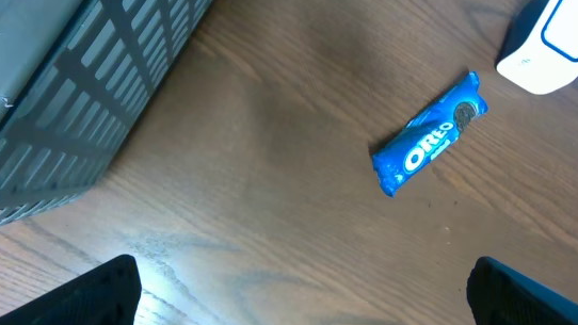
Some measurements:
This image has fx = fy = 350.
The 3D distance between the spot at pixel (375, 147) and the spot at pixel (513, 59) comes to 22.5 cm.
In this image, the depth of the spot at pixel (498, 50) is roughly 48.1 cm.
Looking at the spot at pixel (513, 59) and the spot at pixel (58, 310), the camera sits closer to the spot at pixel (58, 310).
From where the picture was taken, the spot at pixel (116, 319) is about 9.3 cm away.
The estimated depth of the spot at pixel (233, 293) from the camera is 38.5 cm.
The photo places the spot at pixel (504, 136) at a depth of 46.8 cm.
